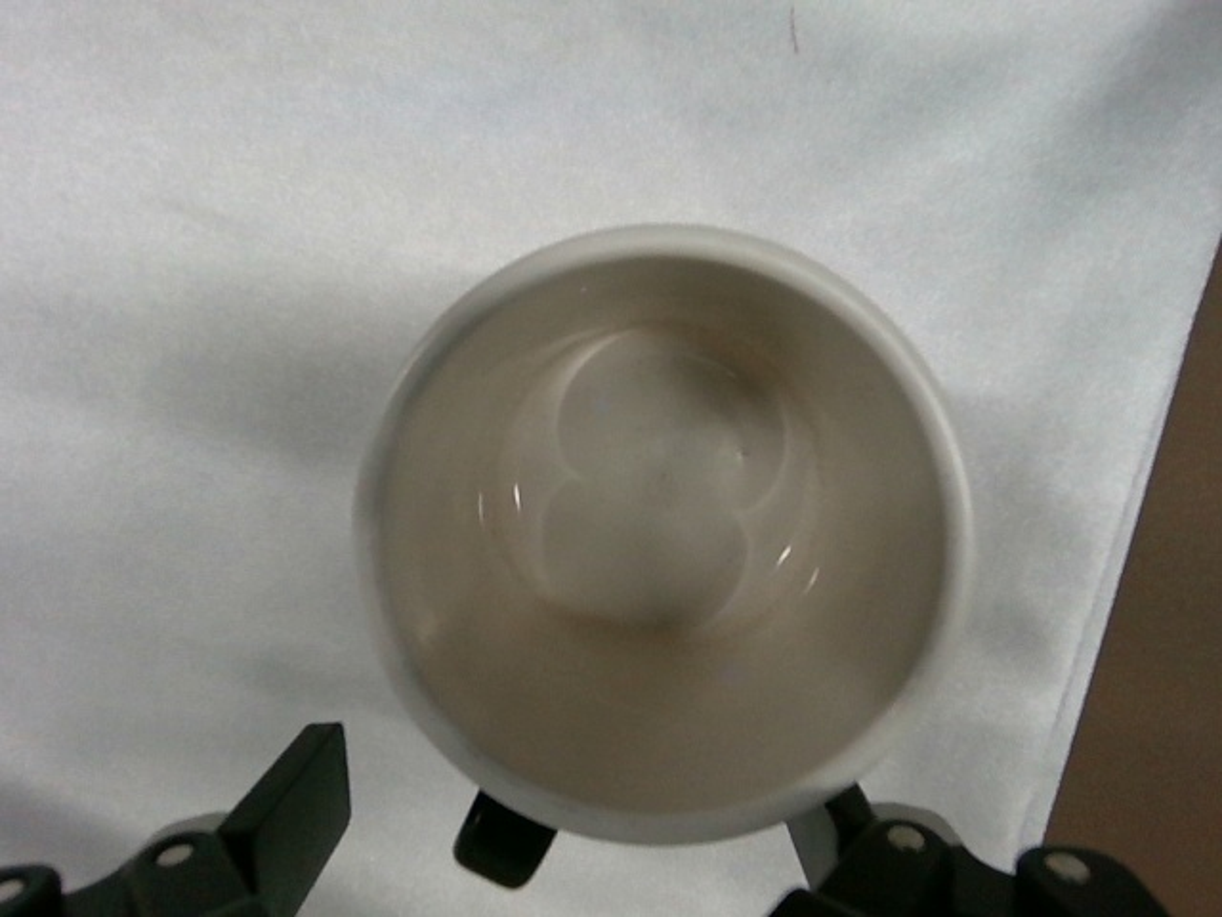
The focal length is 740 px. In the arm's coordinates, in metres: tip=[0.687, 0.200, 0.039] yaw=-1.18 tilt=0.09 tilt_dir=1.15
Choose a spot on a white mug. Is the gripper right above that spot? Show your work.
White mug: pixel (663, 516)
Spot straight below the gripper: (566, 730)
Offset right in the picture ≈ 0.022 m
Offset up in the picture ≈ 0.044 m
Picture right, in the arm's axes = (cos(yaw), sin(yaw)) = (cos(-1.18), sin(-1.18)) = (0.381, -0.925)
Picture up, in the arm's axes = (-sin(yaw), cos(yaw)) = (0.925, 0.381)
Move = offset right × picture right + offset up × picture up = 0.022 × (0.381, -0.925) + 0.044 × (0.925, 0.381) = (0.049, -0.004) m
New position = tip + move = (0.687, 0.200) + (0.049, -0.004) = (0.736, 0.196) m
Length of the move = √(0.049² + (-0.004)²) = 0.049 m
Lined up (within 0.02 m)? 0.049 ≥ 0.02, so no
